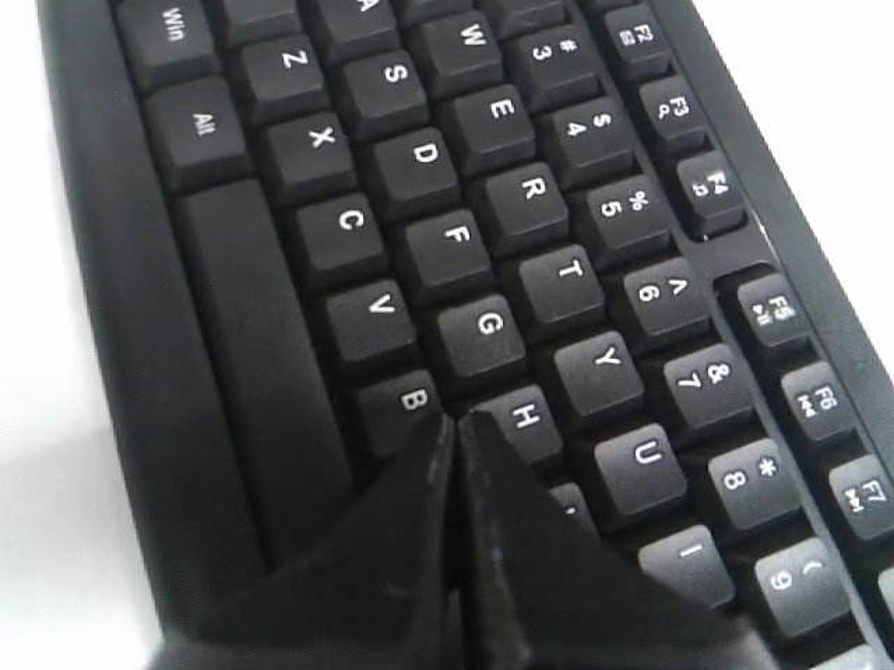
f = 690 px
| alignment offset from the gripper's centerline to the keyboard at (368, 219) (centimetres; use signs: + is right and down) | -2, -4 |
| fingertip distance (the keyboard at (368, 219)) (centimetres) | 6 |
